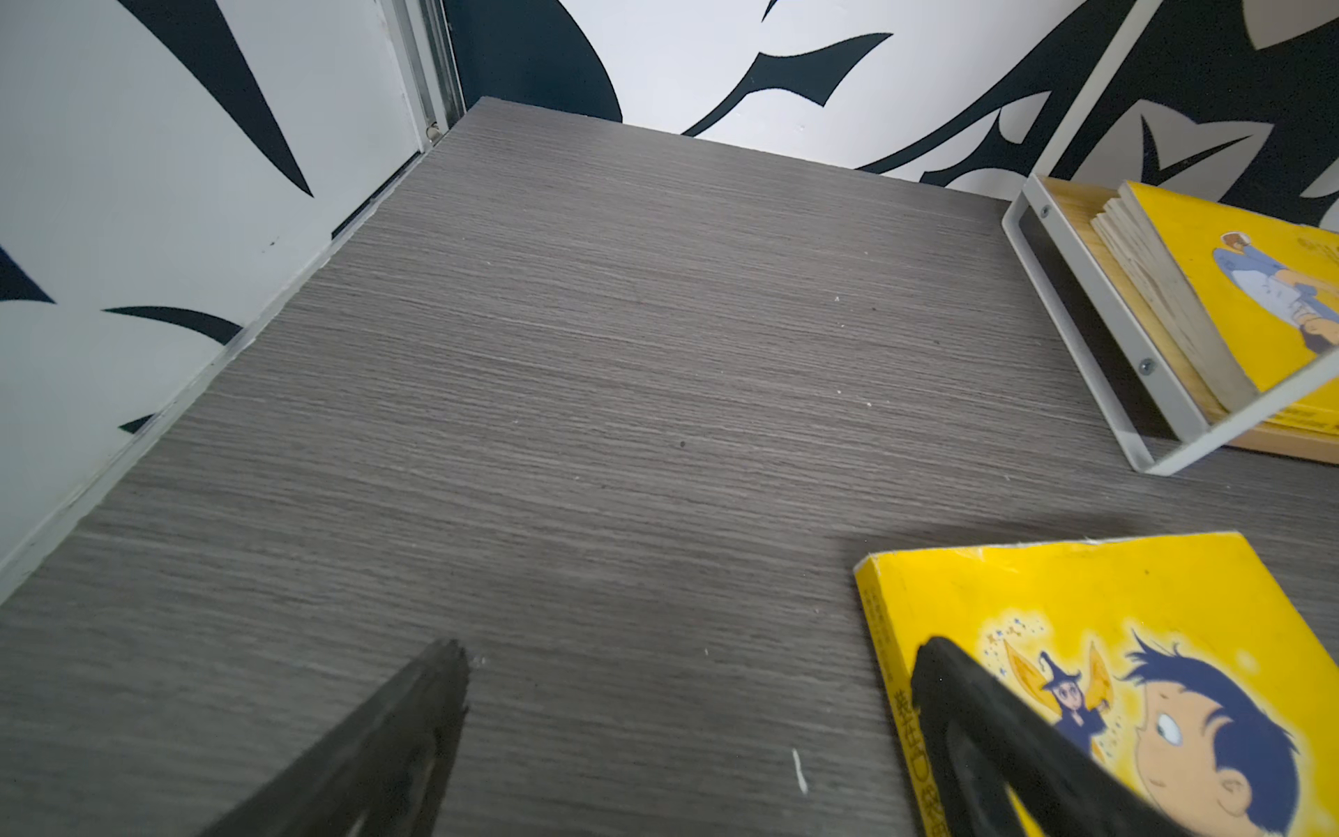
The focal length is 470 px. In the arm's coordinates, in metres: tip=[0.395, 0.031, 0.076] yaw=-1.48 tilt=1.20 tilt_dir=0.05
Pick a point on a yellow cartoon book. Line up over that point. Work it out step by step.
Yellow cartoon book: pixel (1234, 274)
Where the gripper would land: (659, 730)
Offset right in the image ≈ 0.281 m
Offset up in the image ≈ 0.175 m
Image right, in the arm's axes = (cos(yaw), sin(yaw)) = (cos(-1.48), sin(-1.48)) = (0.091, -0.996)
Image up, in the arm's axes = (-sin(yaw), cos(yaw)) = (0.996, 0.091)
Move = offset right × image right + offset up × image up = 0.281 × (0.091, -0.996) + 0.175 × (0.996, 0.091) = (0.200, -0.264) m
New position = tip + move = (0.395, 0.031) + (0.200, -0.264) = (0.595, -0.233) m
Length of the move = √(0.200² + (-0.264)²) = 0.331 m
Lined up before the move (within 0.02 m)? 0.331 ≥ 0.02, so no
